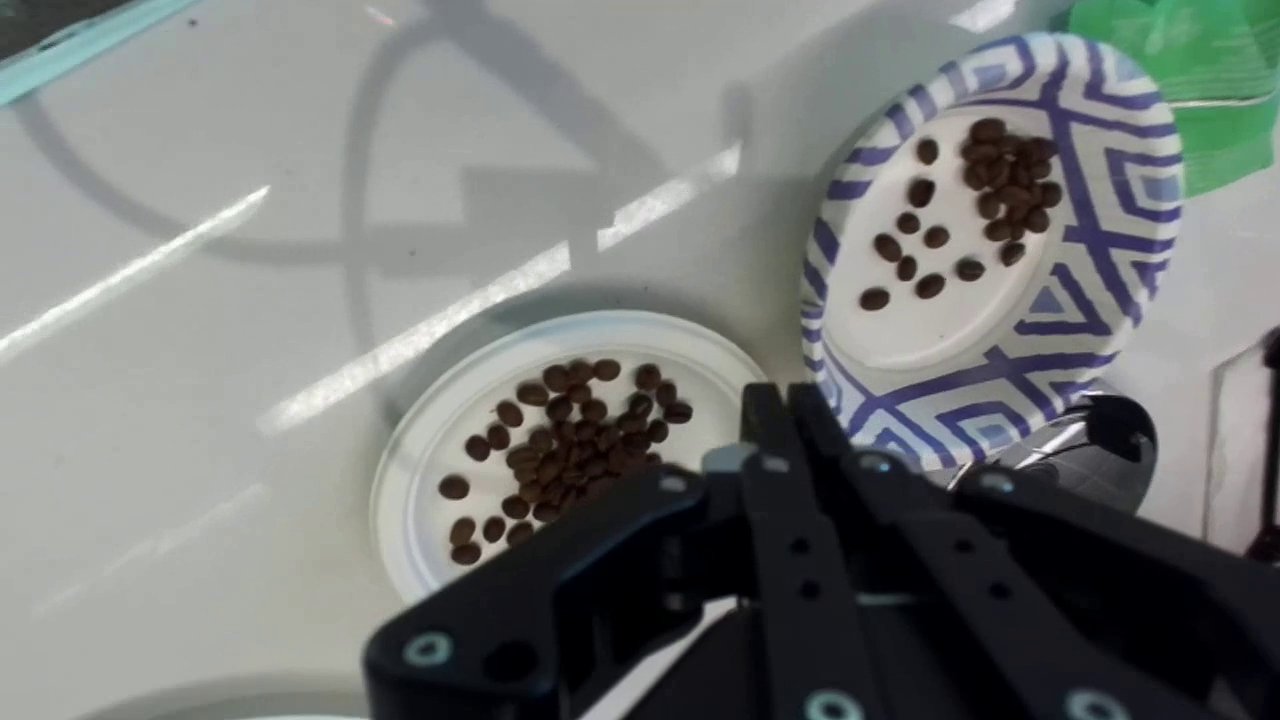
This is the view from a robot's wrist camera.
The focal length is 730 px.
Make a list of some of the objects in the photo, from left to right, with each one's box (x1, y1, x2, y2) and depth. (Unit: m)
- white paper plate: [371, 311, 765, 601], 0.244 m
- brown coffee bean: [438, 474, 470, 500], 0.250 m
- brown coffee bean: [464, 435, 491, 462], 0.246 m
- brown coffee bean: [635, 364, 662, 391], 0.250 m
- blue patterned paper bowl: [801, 33, 1182, 470], 0.286 m
- brown coffee bean: [859, 287, 890, 311], 0.265 m
- brown coffee bean: [873, 233, 902, 262], 0.256 m
- brown coffee bean: [907, 179, 936, 208], 0.251 m
- brown coffee bean: [969, 117, 1006, 142], 0.245 m
- green plastic bag: [1069, 0, 1280, 196], 0.241 m

